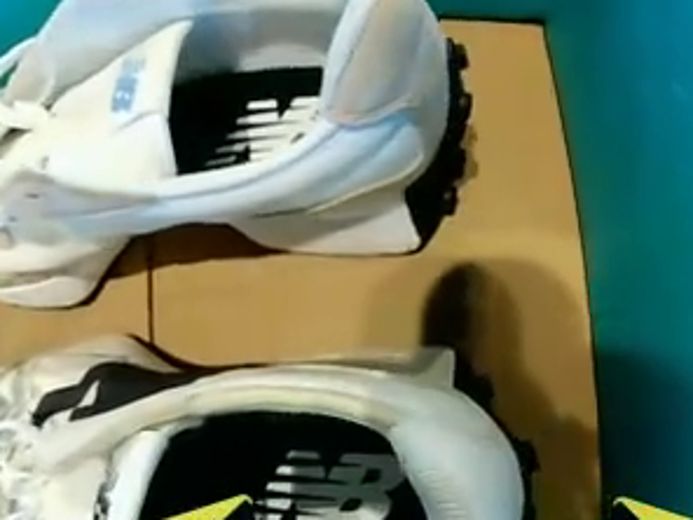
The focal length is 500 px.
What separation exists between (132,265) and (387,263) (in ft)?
0.427

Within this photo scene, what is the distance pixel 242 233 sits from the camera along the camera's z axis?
23.1 cm

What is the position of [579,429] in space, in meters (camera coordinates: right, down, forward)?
(0.103, 0.075, 0.193)

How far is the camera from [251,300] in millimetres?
225

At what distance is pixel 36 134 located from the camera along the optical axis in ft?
0.552

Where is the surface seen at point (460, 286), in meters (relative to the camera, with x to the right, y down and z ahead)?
(0.050, 0.012, 0.212)

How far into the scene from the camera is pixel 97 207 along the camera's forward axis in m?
0.136

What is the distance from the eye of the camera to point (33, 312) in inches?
9.56

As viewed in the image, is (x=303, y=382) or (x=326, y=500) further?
(x=326, y=500)

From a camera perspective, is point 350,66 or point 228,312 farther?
point 228,312

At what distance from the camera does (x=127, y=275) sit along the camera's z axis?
0.237m

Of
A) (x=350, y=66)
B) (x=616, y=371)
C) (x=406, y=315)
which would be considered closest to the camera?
(x=350, y=66)

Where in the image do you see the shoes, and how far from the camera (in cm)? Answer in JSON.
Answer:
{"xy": [239, 125], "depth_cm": 19.5}

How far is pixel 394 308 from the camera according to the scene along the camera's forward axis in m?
0.215

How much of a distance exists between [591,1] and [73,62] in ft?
0.678

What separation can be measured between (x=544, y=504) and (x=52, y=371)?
22.4 centimetres

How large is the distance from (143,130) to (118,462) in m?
0.095

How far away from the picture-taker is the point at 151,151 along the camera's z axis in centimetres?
14.2
